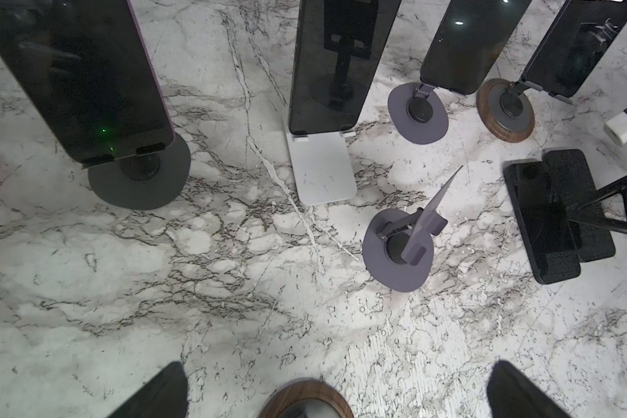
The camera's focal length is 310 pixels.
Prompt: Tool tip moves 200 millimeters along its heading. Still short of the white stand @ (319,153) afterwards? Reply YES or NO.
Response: YES

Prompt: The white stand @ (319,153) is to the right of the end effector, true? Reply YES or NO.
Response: NO

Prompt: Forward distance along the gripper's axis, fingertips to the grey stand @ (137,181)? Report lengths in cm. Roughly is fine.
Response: roughly 21 centimeters

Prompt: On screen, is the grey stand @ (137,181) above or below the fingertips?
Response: above

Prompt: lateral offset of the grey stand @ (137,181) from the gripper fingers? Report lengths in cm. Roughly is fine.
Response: left 18 centimeters

